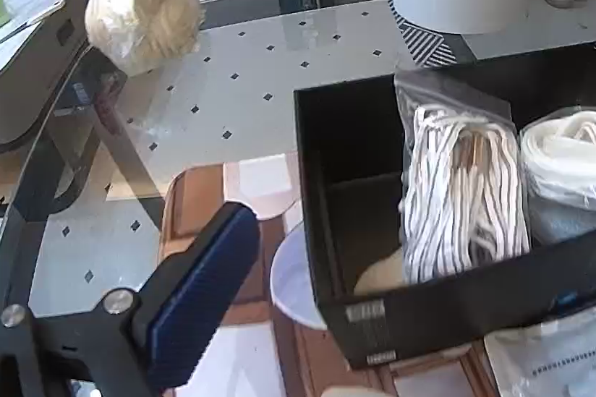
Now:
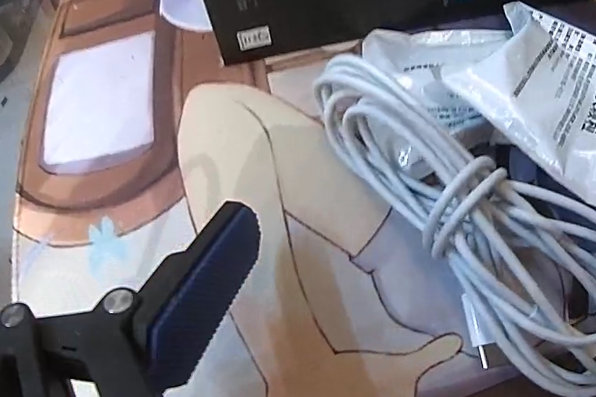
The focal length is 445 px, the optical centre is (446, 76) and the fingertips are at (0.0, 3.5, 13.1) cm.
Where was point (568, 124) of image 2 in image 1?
out of view
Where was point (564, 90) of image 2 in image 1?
out of view
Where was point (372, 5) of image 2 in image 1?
[488, 323]
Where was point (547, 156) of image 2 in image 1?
out of view
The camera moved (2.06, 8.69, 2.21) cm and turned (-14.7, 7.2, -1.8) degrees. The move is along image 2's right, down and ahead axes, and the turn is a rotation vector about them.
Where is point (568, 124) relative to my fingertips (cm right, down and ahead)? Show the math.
Same point in image 1: out of view, so can't triangulate
Estimated depth ≈ 13.6 cm
Right of the camera = (x - centre x) × depth / focal length = (568 - 446) × 13.6 / 445 = 3.7 cm
Down from the camera = (y - centre y) × depth / focal length = (124 - 76) × 13.6 / 445 = 1.5 cm
Offset = (right, down, depth) - fingertips = (3.7, 1.5, 13.6) - (0.0, 3.5, 13.1) = (3.7, -2.0, 0.5) cm
Would the fingertips close on that exact spot? maybe
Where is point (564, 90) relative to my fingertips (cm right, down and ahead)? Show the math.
Same point in image 1: out of view, so can't triangulate
Estimated depth ≈ 14.5 cm
Right of the camera = (x - centre x) × depth / focal length = (564 - 446) × 14.5 / 445 = 3.8 cm
Down from the camera = (y - centre y) × depth / focal length = (90 - 76) × 14.5 / 445 = 0.5 cm
Offset = (right, down, depth) - fingertips = (3.8, 0.5, 14.5) - (0.0, 3.5, 13.1) = (3.8, -3.0, 1.4) cm
Would the fingertips close on that exact spot? no
